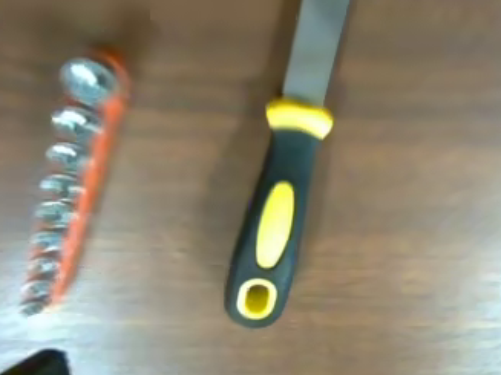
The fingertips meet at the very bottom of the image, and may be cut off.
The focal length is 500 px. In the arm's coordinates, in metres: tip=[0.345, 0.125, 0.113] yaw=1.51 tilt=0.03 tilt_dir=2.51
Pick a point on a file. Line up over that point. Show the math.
File: at (284, 213)
Where the gripper would land: (292, 168)
Gap right in the picture ~ -0.003 m
Gap up in the picture ~ -0.018 m
Picture right, in the arm's axes = (cos(yaw), sin(yaw)) = (cos(1.51), sin(1.51)) = (0.061, 0.998)
Picture up, in the arm's axes = (-sin(yaw), cos(yaw)) = (-0.998, 0.061)
Move = gap right * picture right + gap up * picture up = -0.003 * (0.061, 0.998) + (-0.018) * (-0.998, 0.061) = (0.018, -0.004) m
Target = tip + move = (0.345, 0.125) + (0.018, -0.004) = (0.363, 0.121) m
Length of the move = sqrt(0.018**2 + (-0.004)**2) = 0.018 m
Lined up before moving (within 0.02 m)? 0.018 < 0.02, so yes
